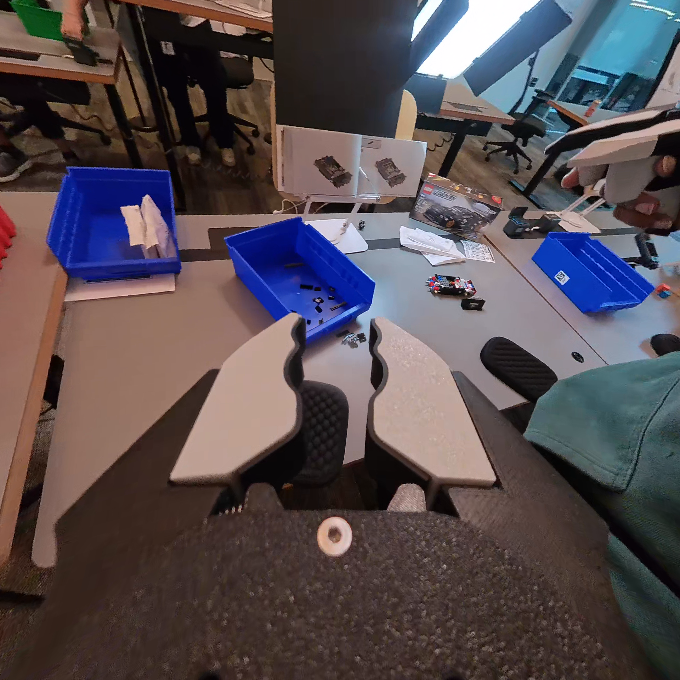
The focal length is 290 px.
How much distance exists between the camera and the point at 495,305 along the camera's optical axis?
842 millimetres

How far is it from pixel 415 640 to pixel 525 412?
127.3 cm

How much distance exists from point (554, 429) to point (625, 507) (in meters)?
0.083

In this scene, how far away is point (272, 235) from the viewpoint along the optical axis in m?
0.712

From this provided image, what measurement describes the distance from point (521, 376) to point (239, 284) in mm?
706

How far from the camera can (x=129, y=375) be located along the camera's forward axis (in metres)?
0.515

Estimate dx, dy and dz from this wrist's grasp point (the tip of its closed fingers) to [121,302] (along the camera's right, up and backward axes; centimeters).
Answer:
(-45.9, 7.0, -45.8)

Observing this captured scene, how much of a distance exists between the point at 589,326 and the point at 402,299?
60.1cm

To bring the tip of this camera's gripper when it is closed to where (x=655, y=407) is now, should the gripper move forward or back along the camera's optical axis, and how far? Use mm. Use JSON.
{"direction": "forward", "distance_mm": 112}

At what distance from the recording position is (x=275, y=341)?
106 mm

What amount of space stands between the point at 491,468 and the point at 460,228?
1108 mm

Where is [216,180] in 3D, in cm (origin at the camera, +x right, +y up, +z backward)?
(-95.6, 123.5, -220.9)

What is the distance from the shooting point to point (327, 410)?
1.743 feet

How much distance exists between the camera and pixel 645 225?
29.7 cm

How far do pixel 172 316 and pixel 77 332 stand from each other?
0.161 metres

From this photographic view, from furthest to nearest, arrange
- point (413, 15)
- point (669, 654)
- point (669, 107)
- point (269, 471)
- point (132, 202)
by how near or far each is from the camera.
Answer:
point (132, 202), point (413, 15), point (669, 107), point (669, 654), point (269, 471)

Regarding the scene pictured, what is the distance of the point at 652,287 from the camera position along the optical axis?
0.883 m

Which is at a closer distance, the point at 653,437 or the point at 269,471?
the point at 269,471

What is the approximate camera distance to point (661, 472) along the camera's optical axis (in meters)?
0.233

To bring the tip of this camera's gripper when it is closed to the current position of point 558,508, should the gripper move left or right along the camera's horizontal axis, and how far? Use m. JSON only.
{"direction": "right", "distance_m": 0.045}

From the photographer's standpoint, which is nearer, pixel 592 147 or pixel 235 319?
pixel 592 147

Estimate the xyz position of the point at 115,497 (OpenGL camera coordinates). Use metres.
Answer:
(-0.045, -0.032, -0.058)

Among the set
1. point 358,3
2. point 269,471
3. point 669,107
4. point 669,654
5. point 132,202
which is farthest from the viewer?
point 132,202

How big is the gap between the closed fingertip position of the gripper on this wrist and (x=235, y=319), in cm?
54.3

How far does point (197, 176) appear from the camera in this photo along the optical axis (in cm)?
218.5

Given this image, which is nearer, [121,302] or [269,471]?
[269,471]

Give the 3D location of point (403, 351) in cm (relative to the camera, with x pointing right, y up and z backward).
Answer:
(2.3, -0.4, -10.2)
